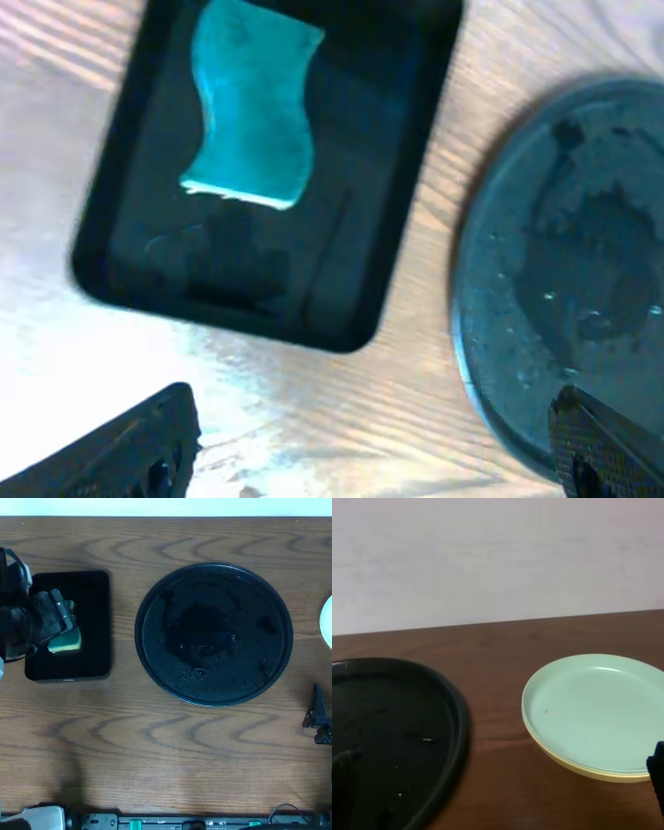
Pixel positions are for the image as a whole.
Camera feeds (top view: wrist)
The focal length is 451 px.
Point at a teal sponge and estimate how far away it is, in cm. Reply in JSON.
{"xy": [249, 105], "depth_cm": 27.6}
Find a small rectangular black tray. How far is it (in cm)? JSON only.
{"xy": [384, 180], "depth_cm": 33.4}
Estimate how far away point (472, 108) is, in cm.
35.7
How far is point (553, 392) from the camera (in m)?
0.392
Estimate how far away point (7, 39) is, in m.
0.260
